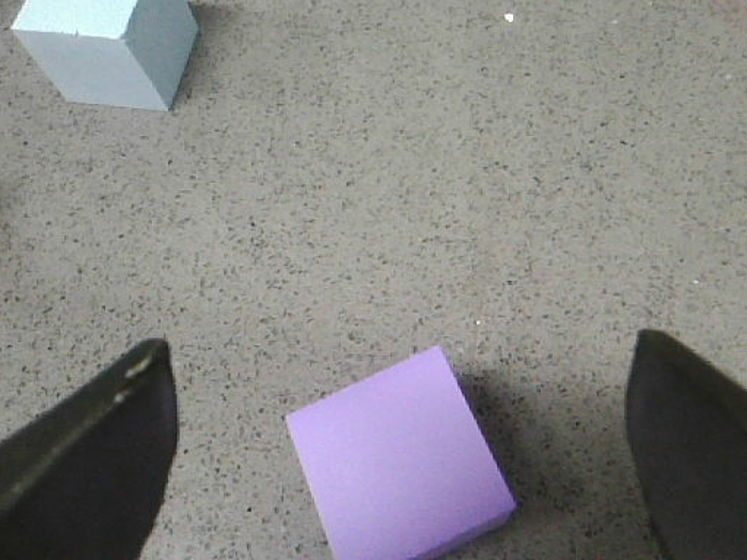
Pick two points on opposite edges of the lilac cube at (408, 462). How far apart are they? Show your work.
Physical size ≈ 6.0 cm
Endpoints: (315, 507), (479, 430)
Size in the image = √((479 − 315)² + (507 − 430)²) = 181 px
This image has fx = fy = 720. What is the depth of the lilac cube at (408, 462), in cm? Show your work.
Distance = focal length × physical size / size in the image = 720 × 6.0 / 181 = 23.9 cm
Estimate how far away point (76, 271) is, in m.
0.355
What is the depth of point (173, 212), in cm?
36.7
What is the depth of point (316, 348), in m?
0.329
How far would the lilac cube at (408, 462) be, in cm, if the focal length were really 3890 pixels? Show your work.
Distance = focal length × physical size / size in the image = 3890 × 6.0 / 181 = 129.0 cm
